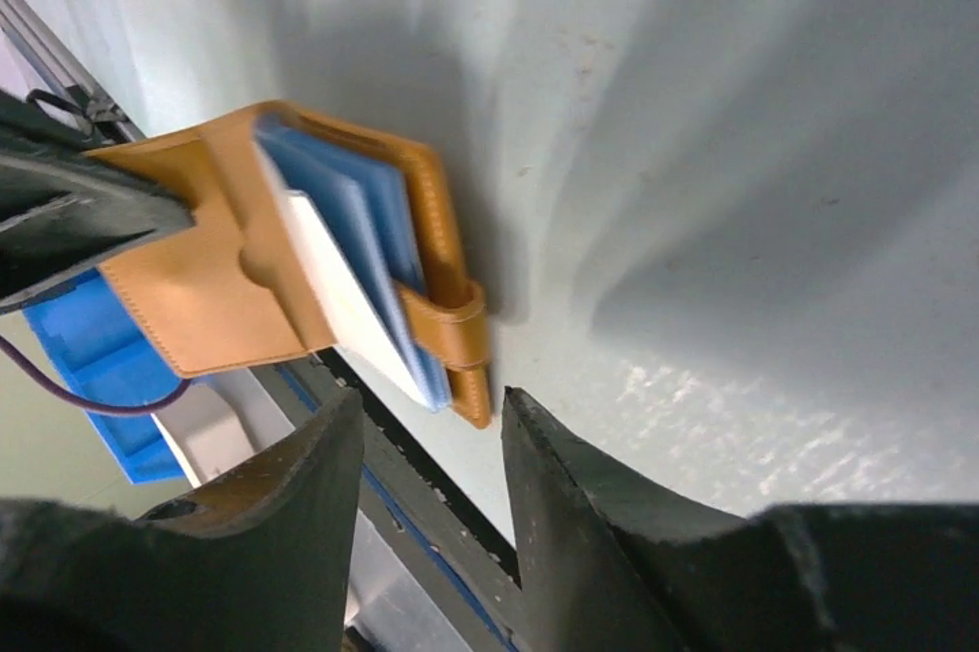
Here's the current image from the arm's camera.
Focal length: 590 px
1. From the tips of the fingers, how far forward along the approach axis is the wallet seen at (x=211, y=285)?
6.6 centimetres
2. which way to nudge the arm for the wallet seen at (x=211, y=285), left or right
Left
